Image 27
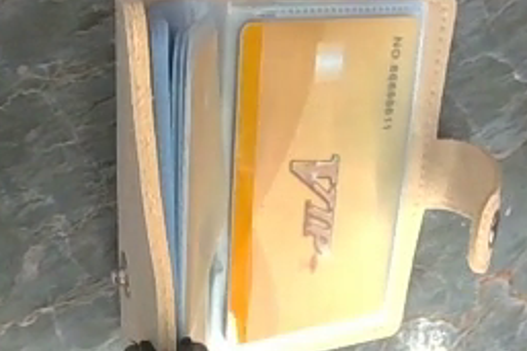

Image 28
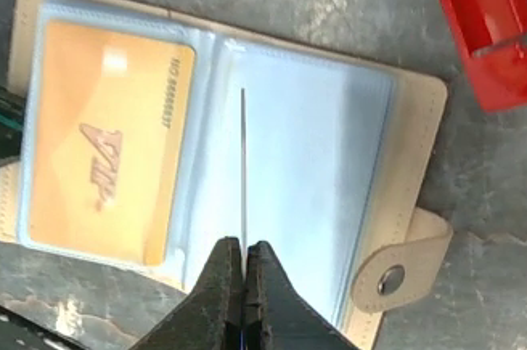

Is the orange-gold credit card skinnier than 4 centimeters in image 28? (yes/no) no
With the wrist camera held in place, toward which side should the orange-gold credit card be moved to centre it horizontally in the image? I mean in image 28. right
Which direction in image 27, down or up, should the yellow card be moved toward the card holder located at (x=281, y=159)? down
